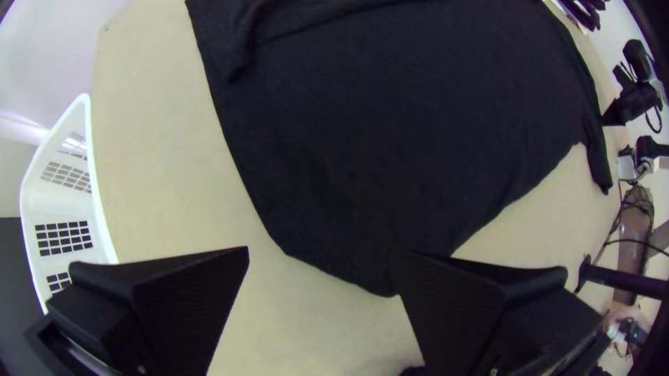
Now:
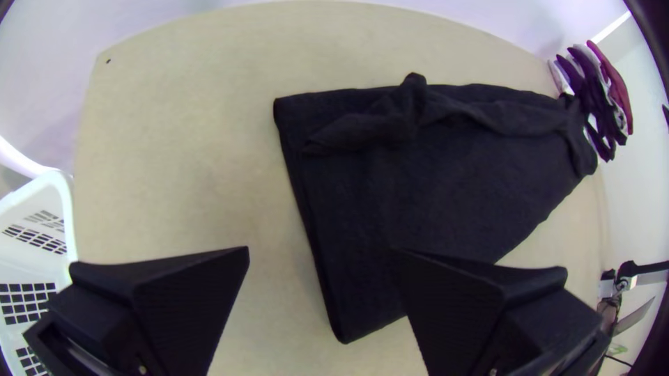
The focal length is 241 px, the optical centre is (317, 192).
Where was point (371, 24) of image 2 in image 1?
out of view
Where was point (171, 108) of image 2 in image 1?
[142, 31]
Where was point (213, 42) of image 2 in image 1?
out of view
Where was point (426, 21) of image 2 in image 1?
out of view
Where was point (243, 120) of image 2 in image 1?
[175, 19]
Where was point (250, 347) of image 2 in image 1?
[166, 121]
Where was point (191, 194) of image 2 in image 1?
[149, 58]
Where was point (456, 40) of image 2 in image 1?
out of view
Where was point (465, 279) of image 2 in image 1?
on the gripper
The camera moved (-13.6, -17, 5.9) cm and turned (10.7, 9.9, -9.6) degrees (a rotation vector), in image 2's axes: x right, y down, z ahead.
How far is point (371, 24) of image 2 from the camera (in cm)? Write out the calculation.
Match in image 1: out of view, so can't triangulate
Depth ≈ 21.7 cm
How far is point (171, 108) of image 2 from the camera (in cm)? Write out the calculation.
Match in image 1: (142, 31)
Lens distortion: too large to triangulate
Depth ≈ 15.8 cm
